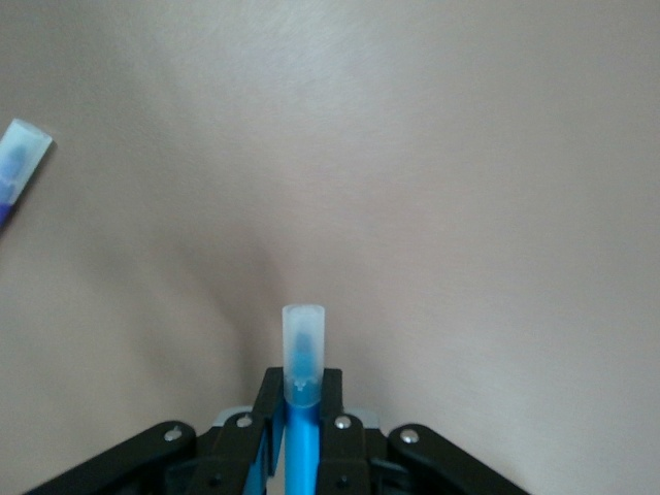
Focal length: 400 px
How far are the blue marker at pixel (x=302, y=356) and pixel (x=109, y=307) from each other? Tell me briefly.
About 115 mm.
What depth would a depth sensor at the camera report for pixel (x=614, y=147)? Tell me briefly.
Looks like 204 mm.
Which is at a greater distance from the camera, pixel (x=625, y=141) or the blue marker at pixel (x=302, y=356)? Tell me briefly.
Looks like pixel (x=625, y=141).
Can you tell if pixel (x=371, y=141) is closer to the camera than pixel (x=252, y=462)? Answer yes or no.
no
Estimate depth: pixel (x=109, y=307). Tell me briefly.
Roughly 197 mm from the viewpoint.
Pixel (x=550, y=24) — depth? Tell me briefly.
192 mm from the camera.
